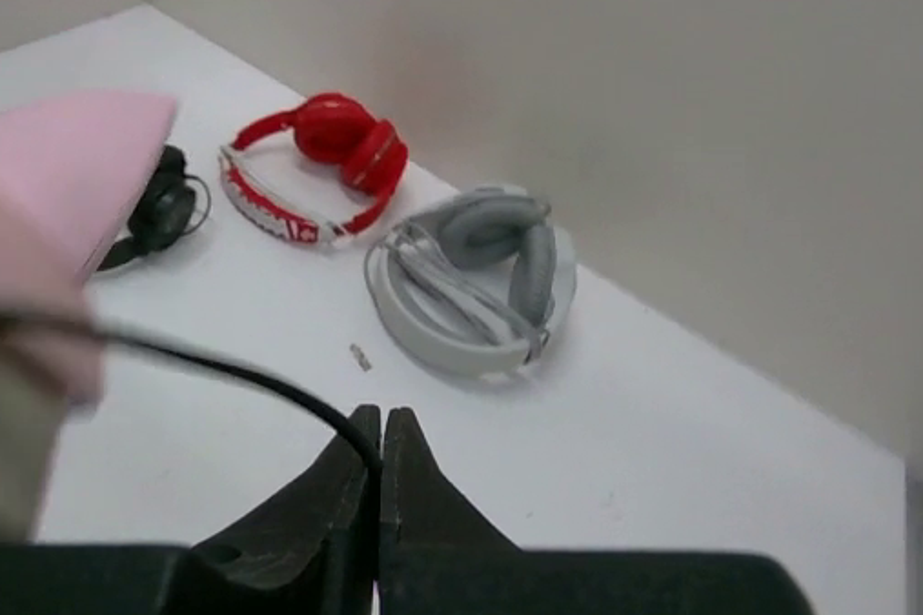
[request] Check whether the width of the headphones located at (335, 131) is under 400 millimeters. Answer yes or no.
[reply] yes
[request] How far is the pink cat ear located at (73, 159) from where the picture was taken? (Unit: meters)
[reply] It's about 0.130 meters away.
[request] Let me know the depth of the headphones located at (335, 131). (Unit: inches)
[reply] Estimated at 30.4 inches.
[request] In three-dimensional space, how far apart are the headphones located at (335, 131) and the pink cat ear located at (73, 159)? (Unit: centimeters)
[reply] They're about 67.0 centimeters apart.
